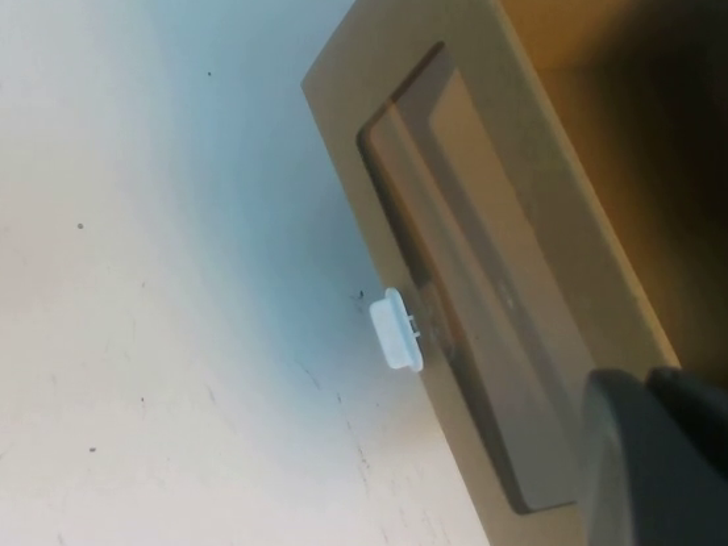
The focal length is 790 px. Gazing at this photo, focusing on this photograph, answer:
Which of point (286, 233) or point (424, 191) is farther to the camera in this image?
point (286, 233)

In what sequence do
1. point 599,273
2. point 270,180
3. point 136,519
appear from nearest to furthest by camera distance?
1. point 599,273
2. point 136,519
3. point 270,180

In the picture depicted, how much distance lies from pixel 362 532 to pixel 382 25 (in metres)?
0.286

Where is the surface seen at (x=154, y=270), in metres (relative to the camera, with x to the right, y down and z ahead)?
(-0.119, -0.002, 0.450)

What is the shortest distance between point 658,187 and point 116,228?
0.315 metres

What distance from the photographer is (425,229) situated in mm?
322

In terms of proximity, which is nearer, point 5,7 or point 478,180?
point 478,180

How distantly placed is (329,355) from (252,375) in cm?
5.9

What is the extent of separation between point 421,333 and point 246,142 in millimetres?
252

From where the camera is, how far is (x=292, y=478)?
17.57 inches

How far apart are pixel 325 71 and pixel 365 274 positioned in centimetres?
21.2

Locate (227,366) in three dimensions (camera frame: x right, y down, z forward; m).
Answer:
(-0.078, 0.053, 0.451)

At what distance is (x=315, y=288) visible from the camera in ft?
1.686

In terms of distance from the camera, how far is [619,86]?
48.9 centimetres

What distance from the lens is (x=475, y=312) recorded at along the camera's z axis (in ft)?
1.000

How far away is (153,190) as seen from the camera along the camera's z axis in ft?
1.551

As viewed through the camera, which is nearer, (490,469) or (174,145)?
(490,469)

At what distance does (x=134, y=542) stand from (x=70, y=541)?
31 mm

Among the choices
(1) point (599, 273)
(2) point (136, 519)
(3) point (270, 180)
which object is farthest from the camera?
(3) point (270, 180)

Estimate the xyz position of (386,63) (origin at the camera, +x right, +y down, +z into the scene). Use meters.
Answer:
(0.009, -0.083, 0.316)

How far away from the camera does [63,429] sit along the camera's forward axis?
38.4 centimetres

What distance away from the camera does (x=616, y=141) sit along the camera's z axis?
0.468 meters

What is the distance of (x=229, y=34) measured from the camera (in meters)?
0.566
